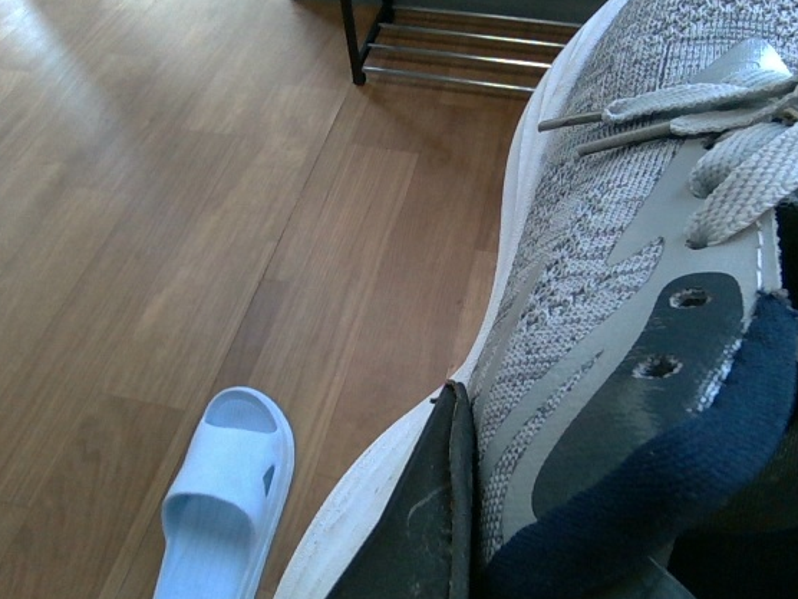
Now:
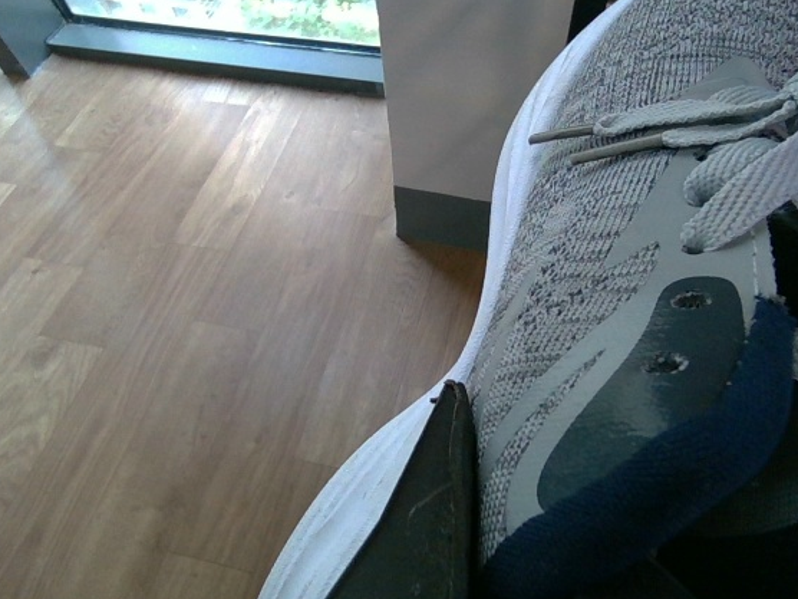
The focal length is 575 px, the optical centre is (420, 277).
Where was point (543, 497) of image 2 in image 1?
on the gripper
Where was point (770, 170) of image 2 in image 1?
moved
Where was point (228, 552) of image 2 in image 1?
hidden
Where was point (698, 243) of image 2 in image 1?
on the gripper
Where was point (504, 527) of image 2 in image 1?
on the gripper
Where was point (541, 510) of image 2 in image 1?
on the gripper
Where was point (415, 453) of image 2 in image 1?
on the gripper
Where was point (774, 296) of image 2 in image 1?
on the gripper
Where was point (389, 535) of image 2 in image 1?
on the gripper
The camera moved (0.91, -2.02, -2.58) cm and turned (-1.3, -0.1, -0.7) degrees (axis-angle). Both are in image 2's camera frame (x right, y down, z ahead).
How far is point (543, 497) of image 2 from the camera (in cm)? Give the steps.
Same point in image 1: it moves with the camera, so can't triangulate
Estimated depth ≈ 6.5 cm
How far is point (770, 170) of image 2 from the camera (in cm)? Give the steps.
Same point in image 1: it moved, so can't triangulate
Estimated depth ≈ 8.2 cm
